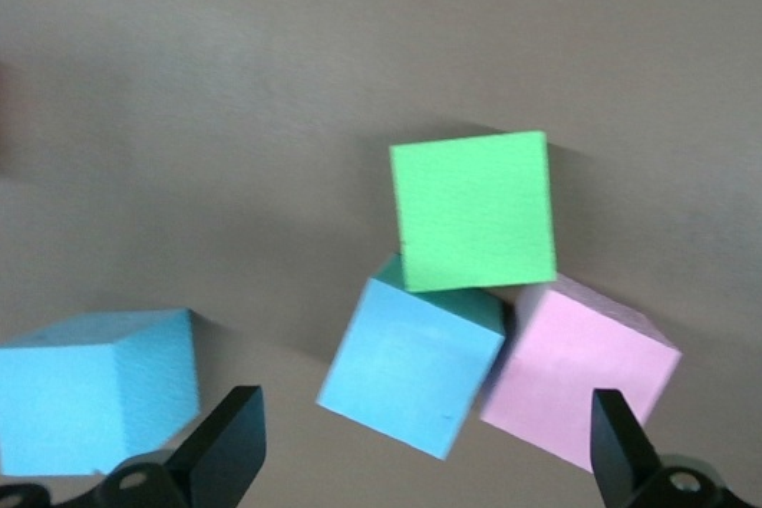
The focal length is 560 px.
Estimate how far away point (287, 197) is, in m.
0.288
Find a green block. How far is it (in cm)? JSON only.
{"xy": [472, 208], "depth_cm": 22.1}
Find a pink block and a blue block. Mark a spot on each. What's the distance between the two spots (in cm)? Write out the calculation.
Pink block: at (576, 370), depth ≈ 22.9 cm
Blue block: at (412, 365), depth ≈ 23.2 cm
Difference in the image plane ≈ 6.8 cm
Depth difference = 23.2 - 22.9 = 0.3 cm
Total distance = √(difference in the image plane² + depth difference²) = √(6.8² + 0.3²) = 6.8 cm
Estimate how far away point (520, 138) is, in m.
0.217
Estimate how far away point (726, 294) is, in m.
0.280
